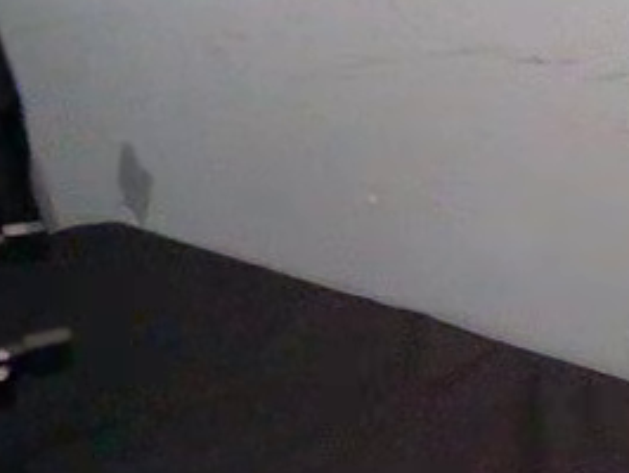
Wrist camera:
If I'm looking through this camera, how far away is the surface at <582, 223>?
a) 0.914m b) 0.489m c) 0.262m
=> b) 0.489m
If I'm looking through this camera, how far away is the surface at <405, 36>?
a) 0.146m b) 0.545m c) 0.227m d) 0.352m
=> b) 0.545m
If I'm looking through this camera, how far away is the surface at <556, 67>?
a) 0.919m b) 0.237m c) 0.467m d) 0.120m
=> c) 0.467m
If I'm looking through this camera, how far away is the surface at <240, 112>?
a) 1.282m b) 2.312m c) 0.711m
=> c) 0.711m
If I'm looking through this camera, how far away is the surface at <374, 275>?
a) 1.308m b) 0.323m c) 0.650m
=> c) 0.650m
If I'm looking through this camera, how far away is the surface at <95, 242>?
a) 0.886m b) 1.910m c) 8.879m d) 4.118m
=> a) 0.886m
